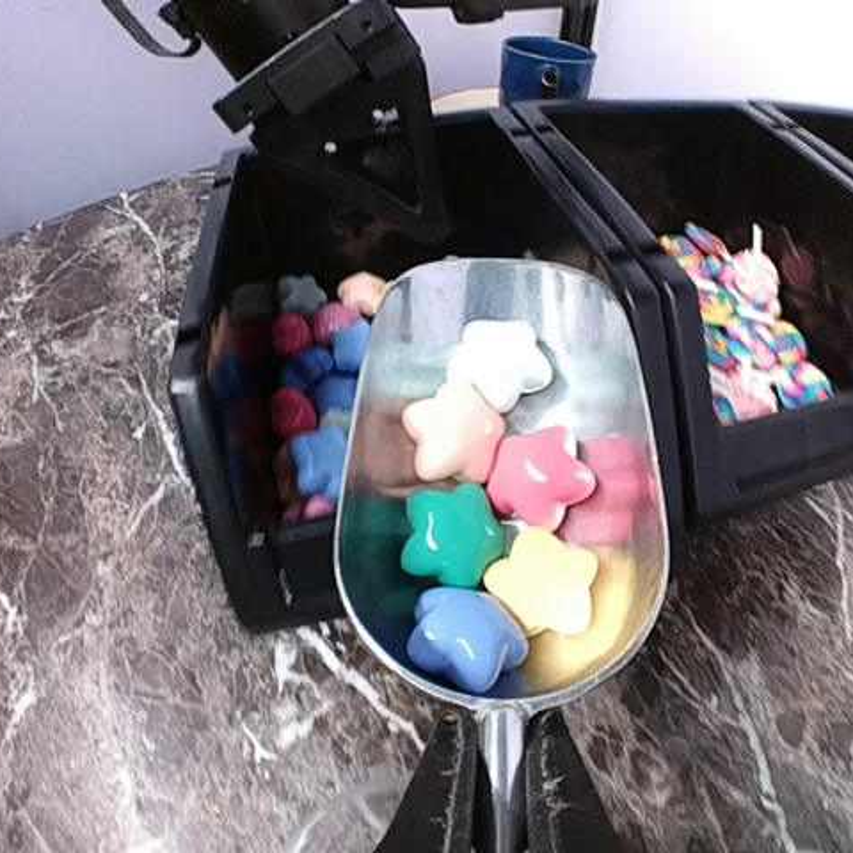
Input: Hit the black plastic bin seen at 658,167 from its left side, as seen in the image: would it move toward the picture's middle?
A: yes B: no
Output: B: no
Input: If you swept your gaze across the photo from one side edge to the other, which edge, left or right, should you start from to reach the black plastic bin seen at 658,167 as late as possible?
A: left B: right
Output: A: left
